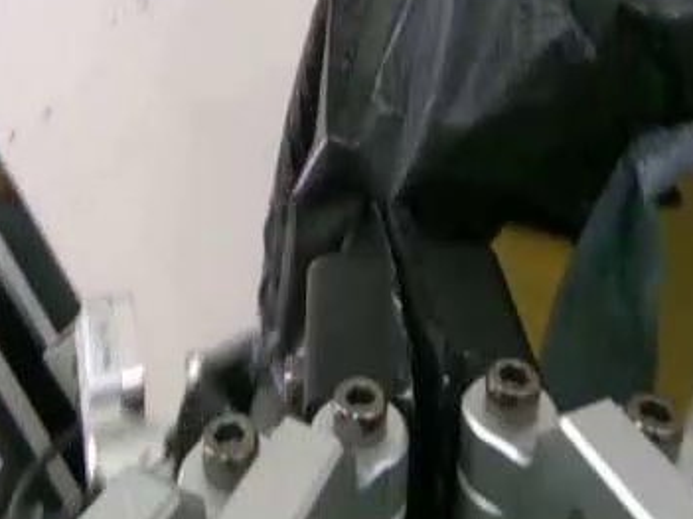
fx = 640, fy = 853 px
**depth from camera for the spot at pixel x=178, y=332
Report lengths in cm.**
about 73.8 cm

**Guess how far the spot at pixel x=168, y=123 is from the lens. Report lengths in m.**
about 0.631 m

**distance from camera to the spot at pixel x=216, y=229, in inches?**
about 25.8 in

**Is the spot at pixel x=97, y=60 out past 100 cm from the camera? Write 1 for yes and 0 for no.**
0

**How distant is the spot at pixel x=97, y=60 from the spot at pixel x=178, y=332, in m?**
about 0.245 m

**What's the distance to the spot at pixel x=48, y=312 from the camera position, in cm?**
about 151.5 cm

